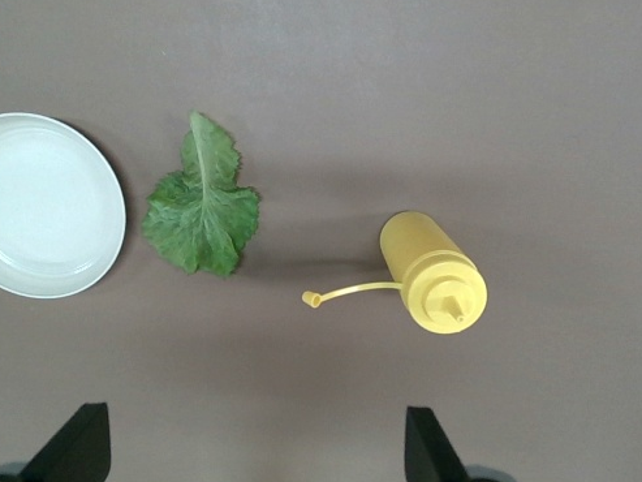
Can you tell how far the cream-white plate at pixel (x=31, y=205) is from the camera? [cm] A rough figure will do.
The camera is 53 cm from the cream-white plate at pixel (x=31, y=205).
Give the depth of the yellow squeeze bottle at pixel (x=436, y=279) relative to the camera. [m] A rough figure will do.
Roughly 0.39 m from the viewpoint.
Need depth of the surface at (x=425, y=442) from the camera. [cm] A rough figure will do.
I'd estimate 13 cm.
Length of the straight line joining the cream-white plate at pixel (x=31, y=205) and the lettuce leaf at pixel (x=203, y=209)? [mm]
Straight line: 192 mm.
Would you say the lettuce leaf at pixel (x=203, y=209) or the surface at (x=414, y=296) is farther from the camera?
The lettuce leaf at pixel (x=203, y=209) sits farther back.
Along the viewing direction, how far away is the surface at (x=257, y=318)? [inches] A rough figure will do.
The depth is 23 in.
